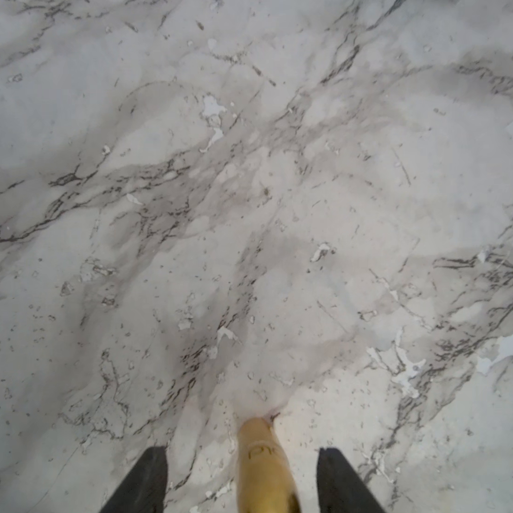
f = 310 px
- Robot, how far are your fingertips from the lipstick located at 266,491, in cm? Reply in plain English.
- Measured at the fingertips, my distance to the lipstick located at 266,491 is 1.3 cm.
